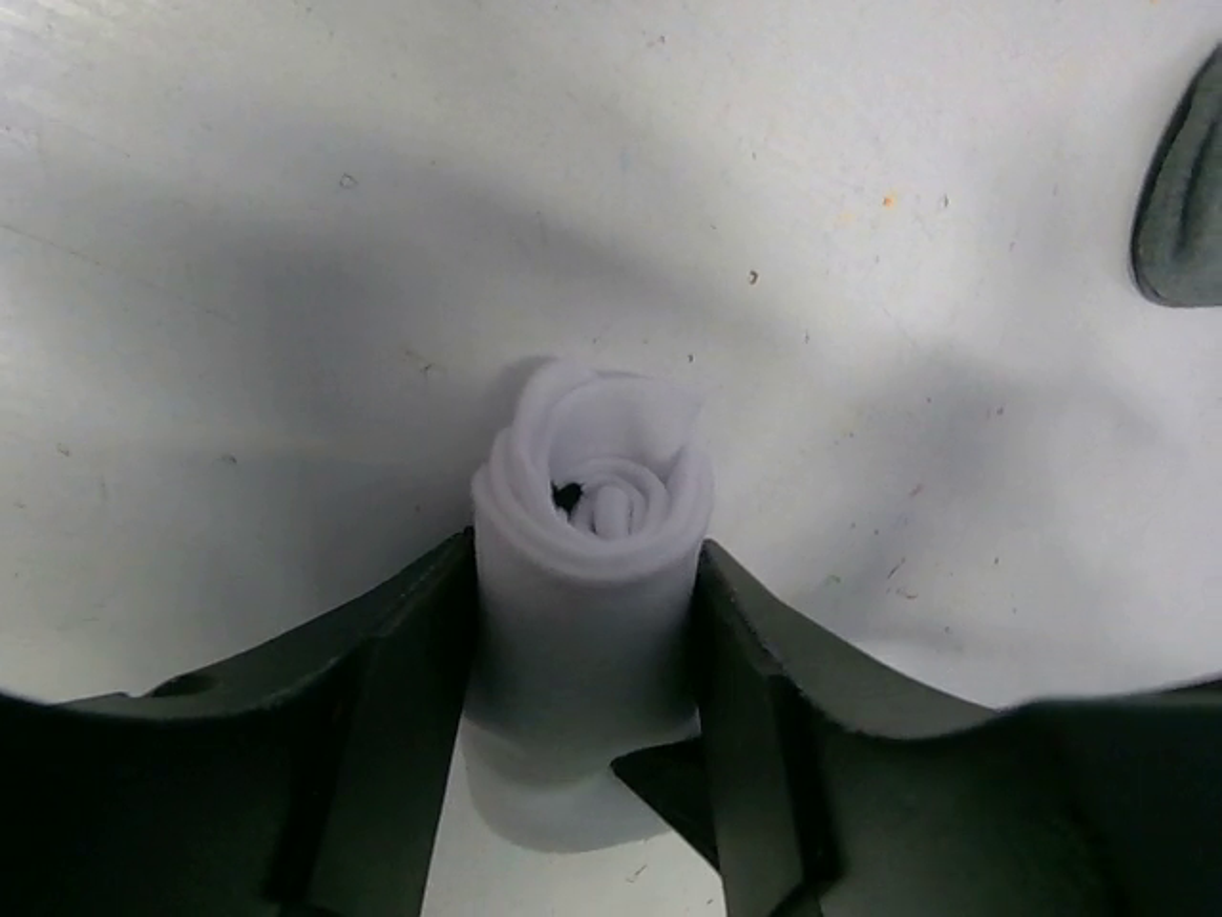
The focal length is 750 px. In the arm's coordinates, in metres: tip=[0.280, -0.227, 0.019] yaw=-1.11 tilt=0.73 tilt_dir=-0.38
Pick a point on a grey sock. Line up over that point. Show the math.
Grey sock: at (1177, 234)
Where the gripper would land: (578, 552)
Gap right in the image ~ 0.221 m
Gap up in the image ~ 0.048 m
Image right, in the arm's axes = (cos(yaw), sin(yaw)) = (cos(-1.11), sin(-1.11)) = (0.445, -0.896)
Image up, in the arm's axes = (-sin(yaw), cos(yaw)) = (0.896, 0.445)
Move = gap right * image right + gap up * image up = 0.221 * (0.445, -0.896) + 0.048 * (0.896, 0.445) = (0.141, -0.177) m
Target = tip + move = (0.280, -0.227) + (0.141, -0.177) = (0.421, -0.404) m
Length of the move = sqrt(0.141**2 + (-0.177)**2) = 0.226 m
Lined up before moving (within 0.02 m)? 0.226 >= 0.02, so no
